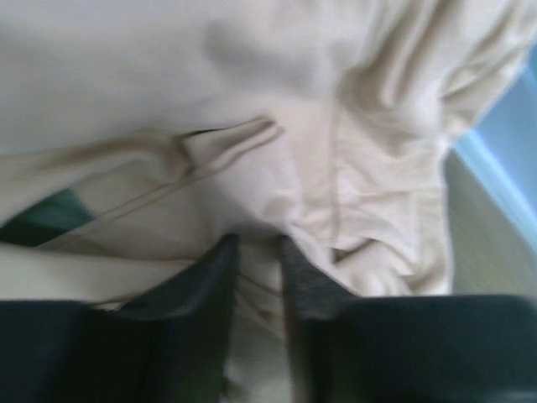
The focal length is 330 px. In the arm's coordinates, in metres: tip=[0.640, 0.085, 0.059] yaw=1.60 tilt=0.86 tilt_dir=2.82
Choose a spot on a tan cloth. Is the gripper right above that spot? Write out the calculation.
Tan cloth: pixel (355, 92)
Spot straight below the gripper: (257, 242)
Error right in the picture ≈ 0.041 m
Error up in the picture ≈ 0.066 m
Picture right, in the arm's axes = (cos(yaw), sin(yaw)) = (cos(1.60), sin(1.60)) = (-0.029, 1.000)
Picture up, in the arm's axes = (-sin(yaw), cos(yaw)) = (-1.000, -0.029)
Move = error right × picture right + error up × picture up = 0.041 × (-0.029, 1.000) + 0.066 × (-1.000, -0.029) = (-0.067, 0.039) m
Goal = tip + move = (0.640, 0.085) + (-0.067, 0.039) = (0.573, 0.124) m
Length of the move = √((-0.067)² + 0.039²) = 0.078 m
Lined up (within 0.02 m)? 0.078 ≥ 0.02, so no
